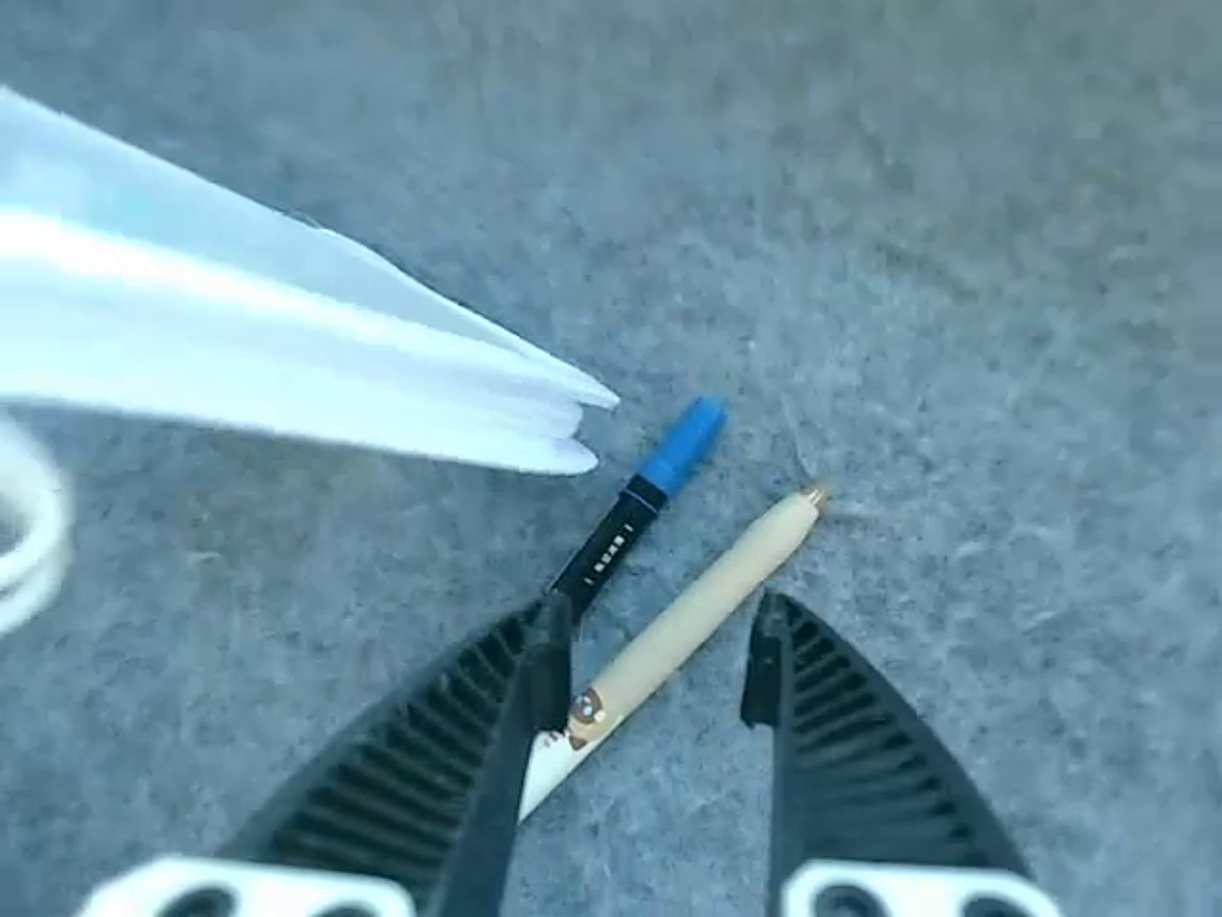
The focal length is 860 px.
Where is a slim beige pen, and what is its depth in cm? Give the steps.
Location: (778, 533)
Edge pixels: (647, 629), (680, 663)
Span in the image = √((680 − 647)² + (663 − 629)²) = 47 px
Actual span ≈ 1.0 cm
Depth = focal length × actual span / span in the image = 860 × 1.0 / 47 = 18.3 cm
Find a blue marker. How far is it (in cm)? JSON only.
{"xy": [663, 472], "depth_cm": 19.9}
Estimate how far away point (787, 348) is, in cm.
21.4
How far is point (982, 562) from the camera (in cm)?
18.6
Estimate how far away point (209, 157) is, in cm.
28.3
